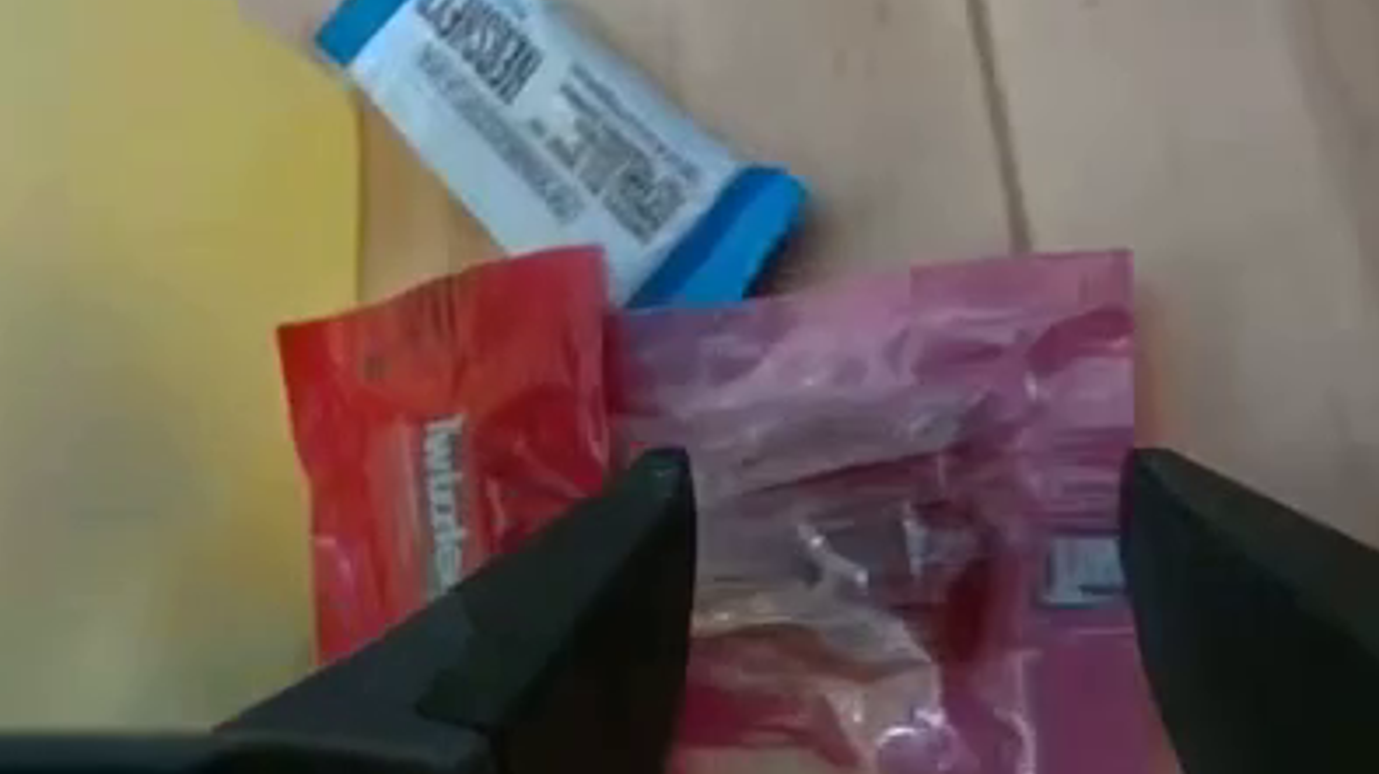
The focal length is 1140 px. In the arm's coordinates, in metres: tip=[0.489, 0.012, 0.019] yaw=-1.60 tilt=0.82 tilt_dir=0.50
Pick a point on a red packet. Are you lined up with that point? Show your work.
Red packet: at (435, 481)
Where the gripper would land, going straight down: (954, 511)
Error right in the picture ≈ -0.062 m
Error up in the picture ≈ 0.007 m
Picture right, in the arm's axes = (cos(yaw), sin(yaw)) = (cos(-1.60), sin(-1.60)) = (-0.029, -1.000)
Picture up, in the arm's axes = (-sin(yaw), cos(yaw)) = (1.000, -0.029)
Move = error right * picture right + error up * picture up = -0.062 * (-0.029, -1.000) + 0.007 * (1.000, -0.029) = (0.009, 0.062) m
New position = tip + move = (0.489, 0.012) + (0.009, 0.062) = (0.498, 0.074) m
Distance to move = sqrt(0.009^2 + 0.062^2) = 0.063 m
Lined up (within 0.02 m)? 0.063 >= 0.02, so no
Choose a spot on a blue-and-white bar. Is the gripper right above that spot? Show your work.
Blue-and-white bar: at (554, 99)
Where the gripper would land, going straight down: (954, 511)
Error right in the picture ≈ -0.051 m
Error up in the picture ≈ 0.058 m
Picture right, in the arm's axes = (cos(yaw), sin(yaw)) = (cos(-1.60), sin(-1.60)) = (-0.029, -1.000)
Picture up, in the arm's axes = (-sin(yaw), cos(yaw)) = (1.000, -0.029)
Move = error right * picture right + error up * picture up = -0.051 * (-0.029, -1.000) + 0.058 * (1.000, -0.029) = (0.059, 0.049) m
New position = tip + move = (0.489, 0.012) + (0.059, 0.049) = (0.548, 0.061) m
Distance to move = sqrt(0.059^2 + 0.049^2) = 0.077 m
Lined up (within 0.02 m)? 0.077 >= 0.02, so no
